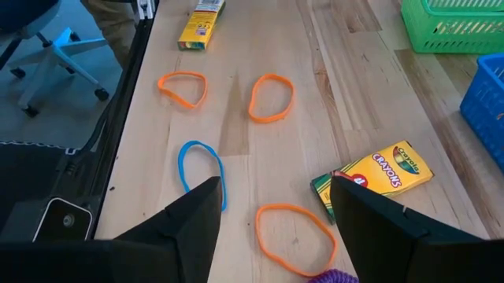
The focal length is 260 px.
1. Forward distance along the approach axis, fingertips to the crayon box seen at (373, 178)?
A. 3.6 inches B. 1.2 inches C. 2.1 inches D. 0.7 inches
A
2. The crayon box seen at (373, 178) left of the gripper?
A. No B. Yes
A
